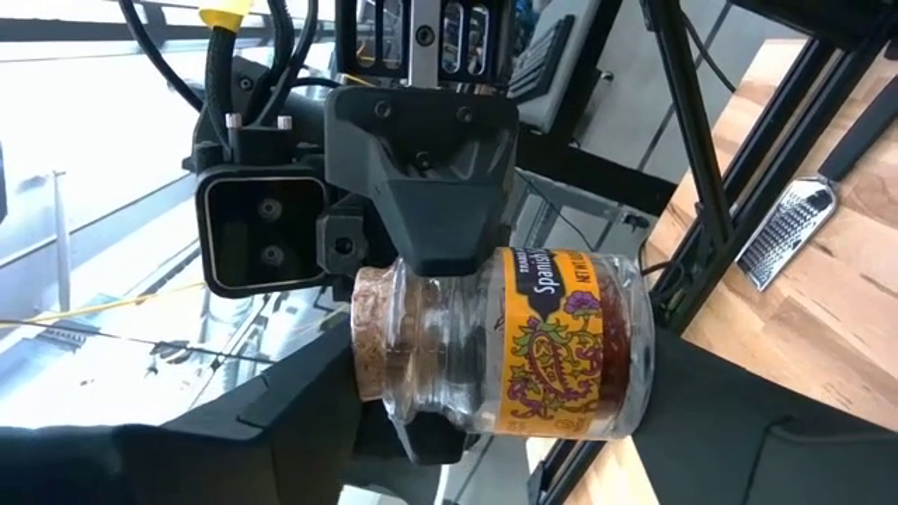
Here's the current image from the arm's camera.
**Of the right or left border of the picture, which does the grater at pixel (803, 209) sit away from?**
left

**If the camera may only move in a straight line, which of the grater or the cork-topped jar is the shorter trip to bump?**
the cork-topped jar

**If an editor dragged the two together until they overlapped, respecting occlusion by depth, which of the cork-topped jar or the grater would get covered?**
the grater

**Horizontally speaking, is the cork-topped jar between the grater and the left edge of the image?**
yes

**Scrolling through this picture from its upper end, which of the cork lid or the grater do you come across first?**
the grater

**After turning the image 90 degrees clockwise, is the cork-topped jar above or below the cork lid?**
below

